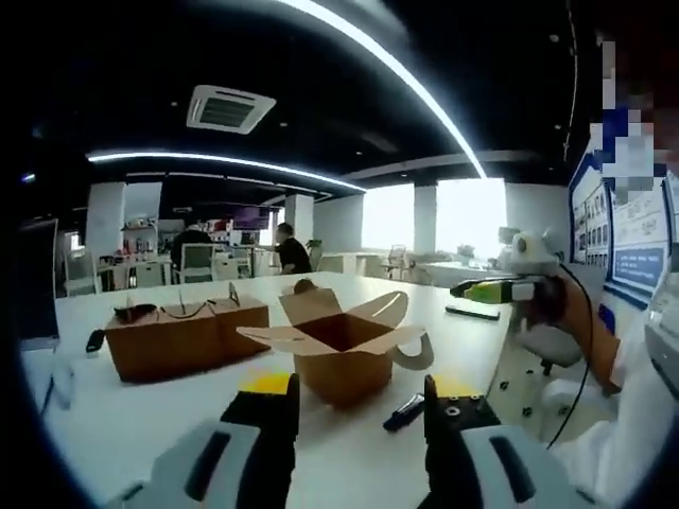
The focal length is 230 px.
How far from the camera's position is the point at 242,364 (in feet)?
1.001

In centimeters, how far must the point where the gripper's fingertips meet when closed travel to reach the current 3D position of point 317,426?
14.0

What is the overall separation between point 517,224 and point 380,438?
4.725m

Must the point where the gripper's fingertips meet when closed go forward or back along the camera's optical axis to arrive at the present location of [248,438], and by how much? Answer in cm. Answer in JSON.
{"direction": "back", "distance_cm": 7.7}

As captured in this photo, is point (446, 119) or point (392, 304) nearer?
point (392, 304)

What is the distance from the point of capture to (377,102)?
2.234 m

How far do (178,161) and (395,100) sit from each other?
419.6cm

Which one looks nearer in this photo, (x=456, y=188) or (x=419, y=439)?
(x=419, y=439)

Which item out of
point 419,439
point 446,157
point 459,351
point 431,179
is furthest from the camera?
point 431,179

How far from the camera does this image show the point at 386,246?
5160mm

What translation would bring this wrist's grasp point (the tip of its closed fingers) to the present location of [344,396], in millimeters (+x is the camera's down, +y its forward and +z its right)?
(91, 106, -11)

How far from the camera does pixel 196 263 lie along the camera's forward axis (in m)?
2.201

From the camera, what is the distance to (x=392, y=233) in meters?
5.093

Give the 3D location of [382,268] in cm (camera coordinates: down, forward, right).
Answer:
(-8.6, 485.8, 58.1)

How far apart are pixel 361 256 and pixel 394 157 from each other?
220.6cm

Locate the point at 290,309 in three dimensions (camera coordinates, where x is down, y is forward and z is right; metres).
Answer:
(0.050, 0.294, -0.089)

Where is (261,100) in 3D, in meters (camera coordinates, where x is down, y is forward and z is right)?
(-1.791, 1.653, -0.978)

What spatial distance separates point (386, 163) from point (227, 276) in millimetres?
3761

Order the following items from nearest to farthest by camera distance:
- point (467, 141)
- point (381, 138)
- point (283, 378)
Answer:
point (283, 378), point (467, 141), point (381, 138)

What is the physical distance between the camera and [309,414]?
0.216 meters

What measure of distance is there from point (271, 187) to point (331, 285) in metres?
5.374

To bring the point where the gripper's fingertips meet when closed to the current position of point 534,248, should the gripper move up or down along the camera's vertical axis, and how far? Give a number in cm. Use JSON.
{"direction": "up", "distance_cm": 8.6}

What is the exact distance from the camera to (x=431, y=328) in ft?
1.659

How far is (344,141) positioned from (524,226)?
3.753 metres

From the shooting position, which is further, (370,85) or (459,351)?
(370,85)

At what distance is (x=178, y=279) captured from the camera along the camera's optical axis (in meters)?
2.116

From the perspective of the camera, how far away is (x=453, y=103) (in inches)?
77.53
